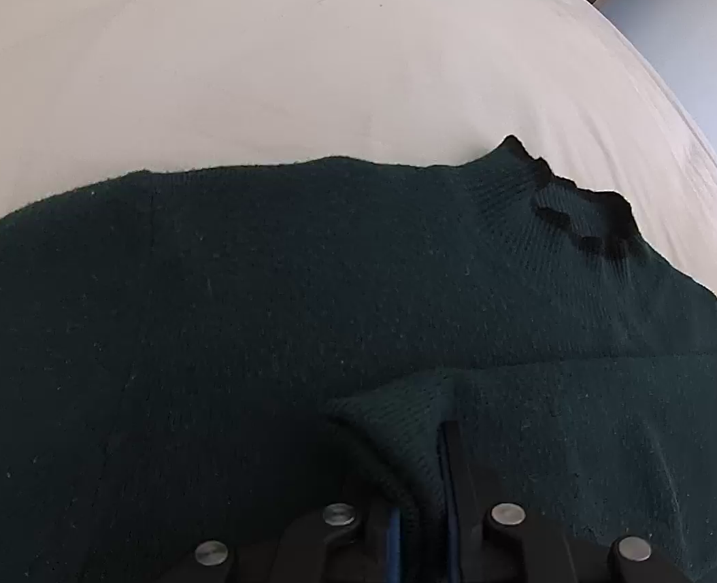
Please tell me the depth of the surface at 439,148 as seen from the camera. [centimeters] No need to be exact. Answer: That's 20cm.
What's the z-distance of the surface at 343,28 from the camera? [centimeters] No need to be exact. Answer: Approximately 23cm.
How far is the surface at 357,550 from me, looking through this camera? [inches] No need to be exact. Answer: Roughly 3in.
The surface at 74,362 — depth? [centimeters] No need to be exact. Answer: 9cm or so.
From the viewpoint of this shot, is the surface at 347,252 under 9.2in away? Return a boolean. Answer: true
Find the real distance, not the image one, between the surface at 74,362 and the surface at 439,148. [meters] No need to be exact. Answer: Somewhere around 0.18m.
